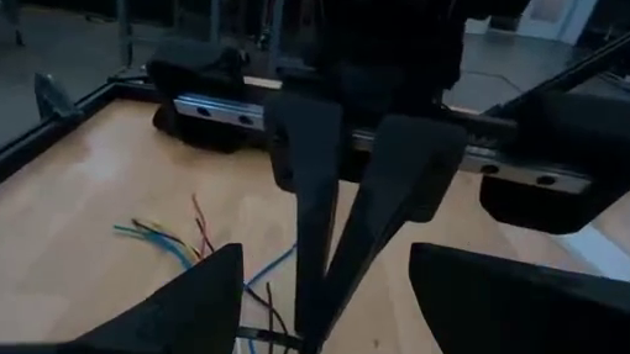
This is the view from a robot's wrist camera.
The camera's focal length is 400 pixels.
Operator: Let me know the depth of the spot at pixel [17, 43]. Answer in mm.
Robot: 3210
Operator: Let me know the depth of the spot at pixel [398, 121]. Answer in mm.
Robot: 145
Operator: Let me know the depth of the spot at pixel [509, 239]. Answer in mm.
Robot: 386
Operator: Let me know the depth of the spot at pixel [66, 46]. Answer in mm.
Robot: 3327
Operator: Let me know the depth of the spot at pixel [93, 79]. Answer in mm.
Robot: 2788
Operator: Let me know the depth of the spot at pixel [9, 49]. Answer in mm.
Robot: 3063
